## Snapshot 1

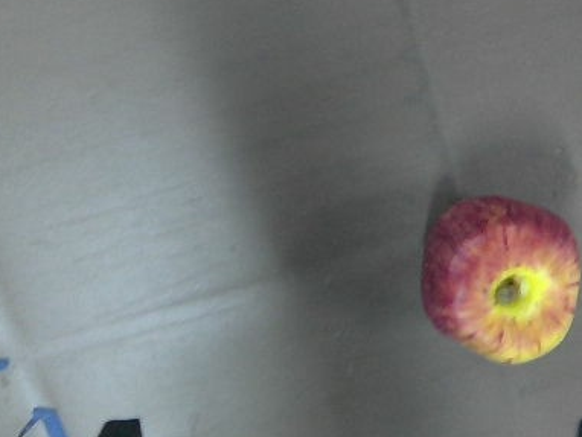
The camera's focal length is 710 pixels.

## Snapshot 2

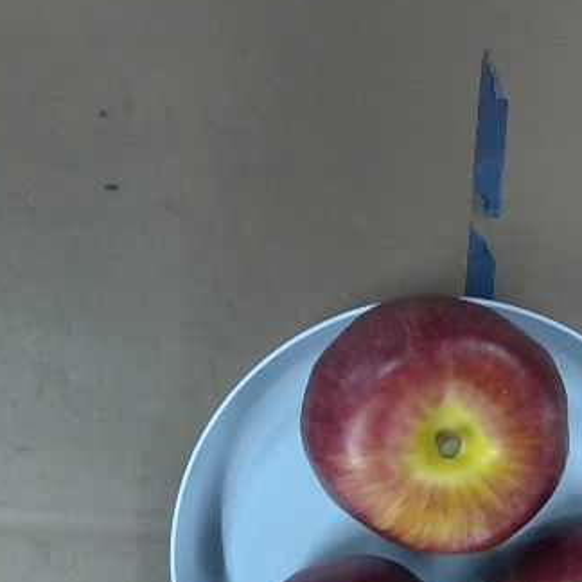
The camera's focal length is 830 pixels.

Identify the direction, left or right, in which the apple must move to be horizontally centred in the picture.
Left
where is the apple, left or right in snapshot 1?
Right
